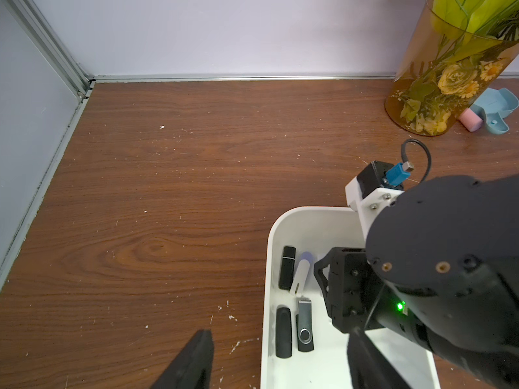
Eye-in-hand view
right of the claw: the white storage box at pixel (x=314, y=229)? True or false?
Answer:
True
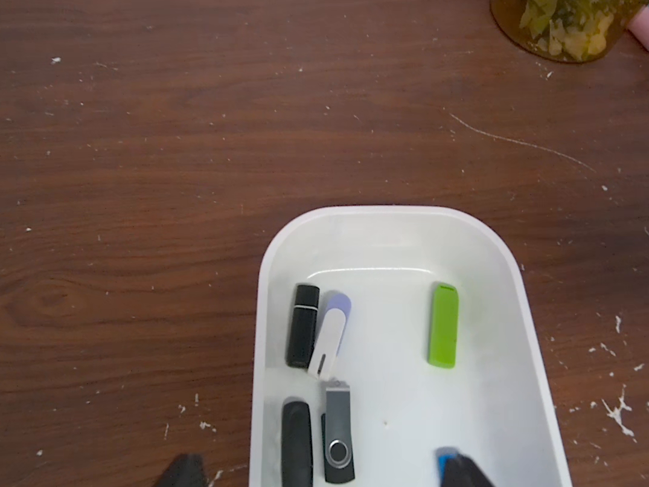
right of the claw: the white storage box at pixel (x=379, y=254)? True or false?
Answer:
True
